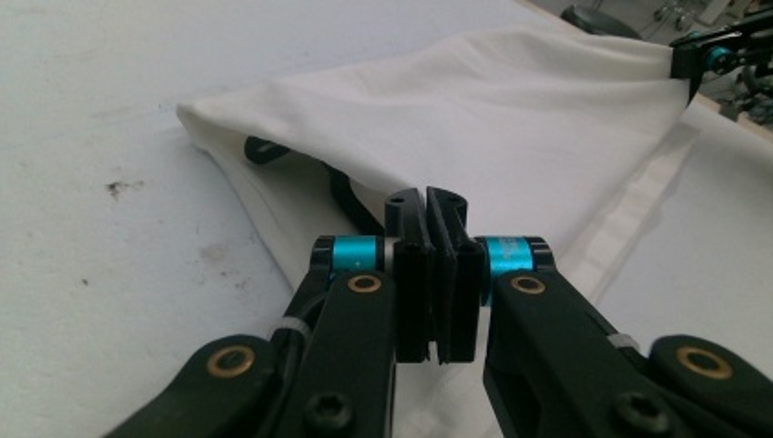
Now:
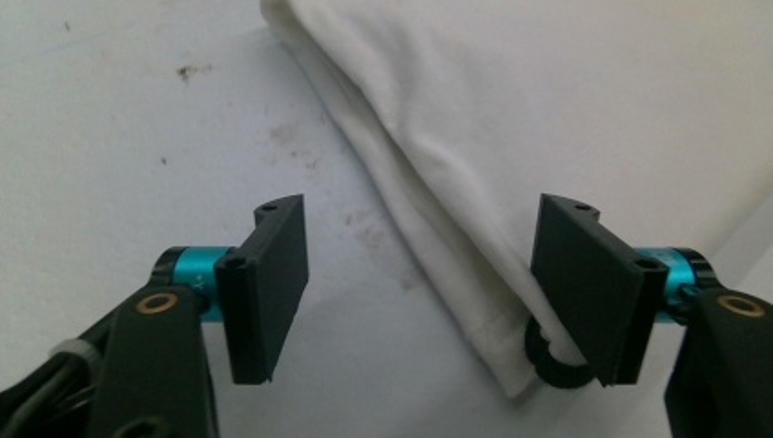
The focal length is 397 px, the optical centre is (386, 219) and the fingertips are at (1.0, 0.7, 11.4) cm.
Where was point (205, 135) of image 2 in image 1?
[132, 254]
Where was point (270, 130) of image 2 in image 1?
[201, 249]
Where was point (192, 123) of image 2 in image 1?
[119, 241]
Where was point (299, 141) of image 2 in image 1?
[229, 260]
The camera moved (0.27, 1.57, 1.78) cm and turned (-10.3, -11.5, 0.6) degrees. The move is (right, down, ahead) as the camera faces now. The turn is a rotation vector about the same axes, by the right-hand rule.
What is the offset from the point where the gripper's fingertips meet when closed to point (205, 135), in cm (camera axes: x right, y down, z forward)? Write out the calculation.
Same point in image 1: (132, 254)
Lens distortion: small
With the camera's turn undone = (132, 254) rotated by (10.3, 11.5, -0.6) degrees = (233, 184)
Parallax in y = 184 - 135 = 49 px
Pixels from centre = 184 - 219 = -35 px
Depth = (focal length × move down - pixels from centre × move ahead) / parallax = (397 × 1.57 - (-35) × 1.78) / 49 = (623.29 - (-62.3)) / 49 = 685.59 / 49 = 14.0 cm
Right of the camera = (x - centre x) × depth / focal length = (205 - 386) × 14.0 / 397 = -6.4 cm
Down from the camera = (y - centre y) × depth / focal length = (135 - 219) × 14.0 / 397 = -3.0 cm
From the fingertips = (right, down, depth) - fingertips = (-6.4, -3.0, 14.0) - (1.0, 0.7, 11.4) = (-7.4, -3.7, 2.6) cm
If I closed now, would that point be between the fingertips? no
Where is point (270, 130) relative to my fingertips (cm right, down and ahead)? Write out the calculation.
Same point in image 1: (201, 249)
Lens distortion: small
With the camera's turn undone = (201, 249) rotated by (10.3, 11.5, -0.6) degrees = (291, 179)
Parallax in y = 179 - 130 = 49 px
Pixels from centre = 179 - 219 = -40 px
Depth = (focal length × move down - pixels from centre × move ahead) / parallax = (397 × 1.57 - (-40) × 1.78) / 49 = (623.29 - (-71.2)) / 49 = 694.49 / 49 = 14.2 cm
Right of the camera = (x - centre x) × depth / focal length = (270 - 386) × 14.2 / 397 = -4.1 cm
Down from the camera = (y - centre y) × depth / focal length = (130 - 219) × 14.2 / 397 = -3.2 cm
From the fingertips = (right, down, depth) - fingertips = (-4.1, -3.2, 14.2) - (1.0, 0.7, 11.4) = (-5.1, -3.9, 2.8) cm
If I closed now, would that point be between the fingertips? no
